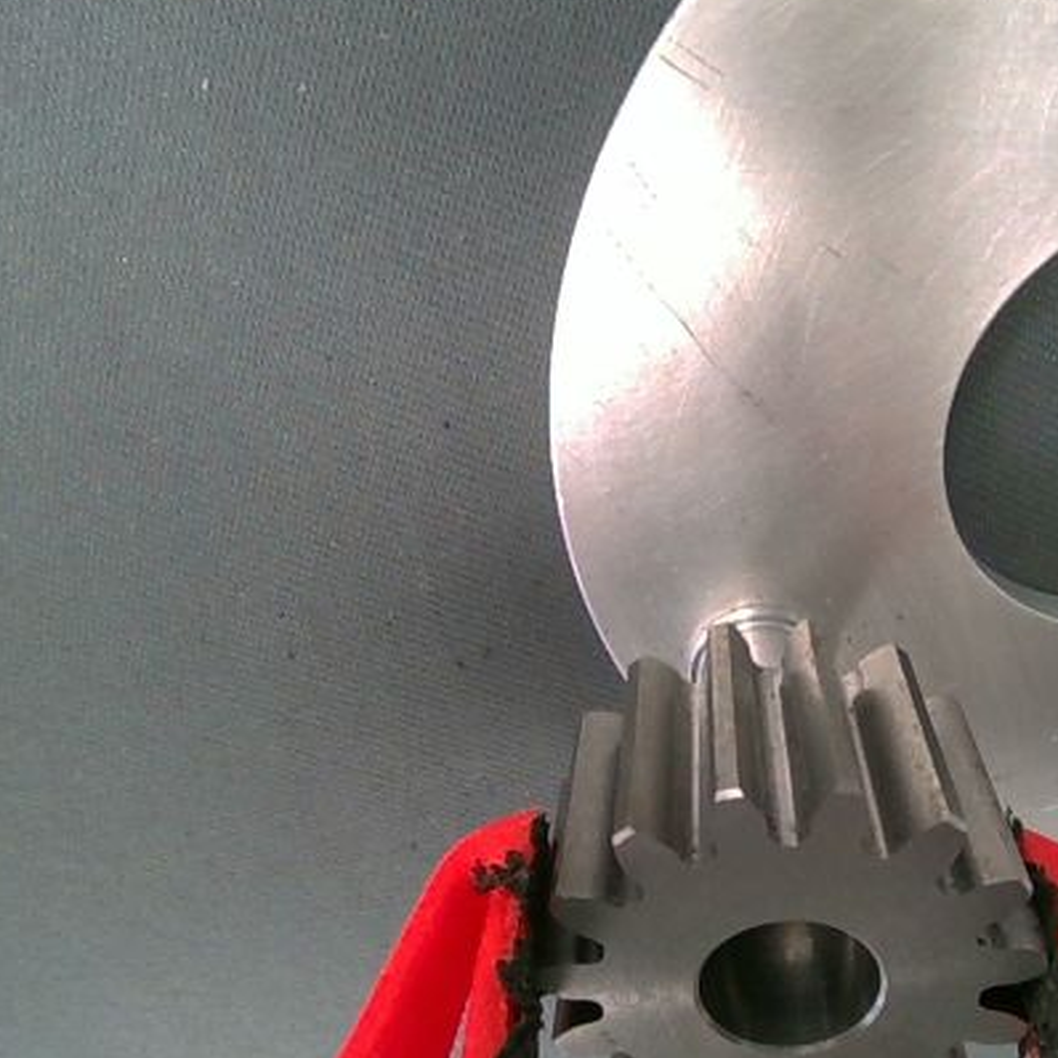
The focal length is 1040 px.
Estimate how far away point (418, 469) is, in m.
0.122
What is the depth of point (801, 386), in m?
0.114
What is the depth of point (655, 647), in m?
0.130
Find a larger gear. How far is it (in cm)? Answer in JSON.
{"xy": [790, 891], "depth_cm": 7.9}
